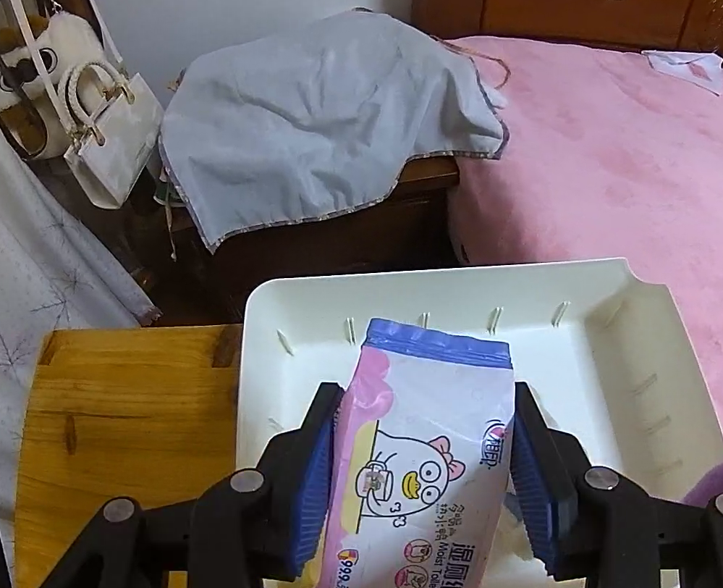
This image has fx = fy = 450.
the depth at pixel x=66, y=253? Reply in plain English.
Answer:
Pixel x=66, y=253 is at a depth of 26.0 in.
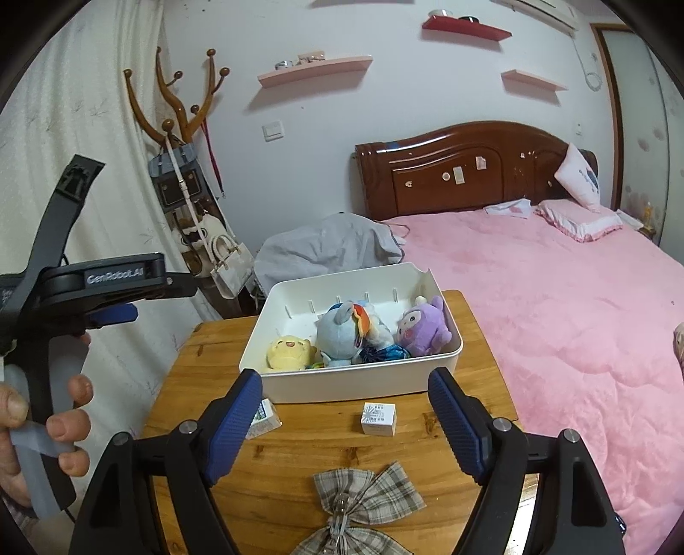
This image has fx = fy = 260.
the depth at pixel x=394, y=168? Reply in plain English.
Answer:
Pixel x=394, y=168 is at a depth of 42.4 in.
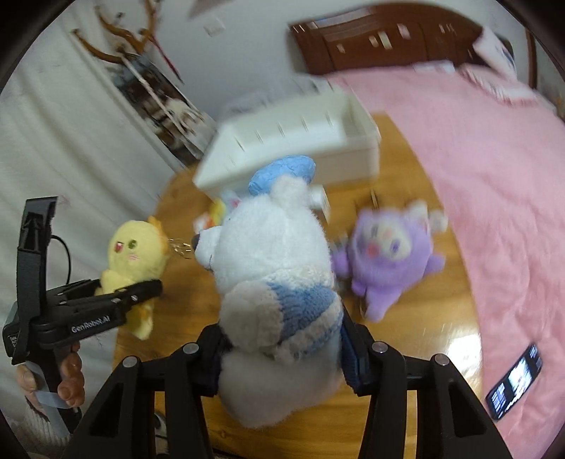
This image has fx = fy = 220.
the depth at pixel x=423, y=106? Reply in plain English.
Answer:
Pixel x=423, y=106 is at a depth of 22.4 in.
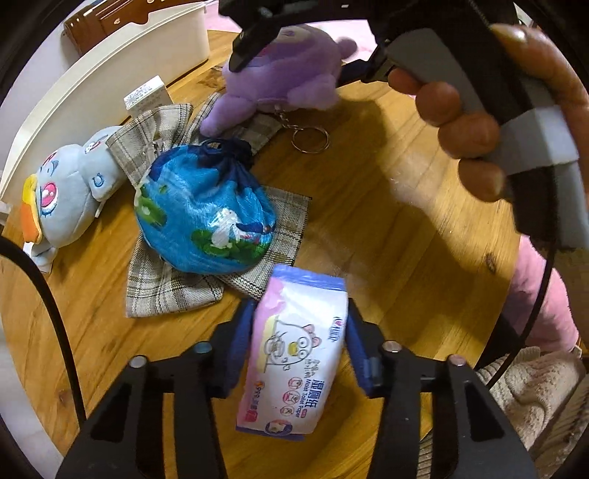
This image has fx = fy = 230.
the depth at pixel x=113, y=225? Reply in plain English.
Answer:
Pixel x=113, y=225 is at a depth of 5.8 in.
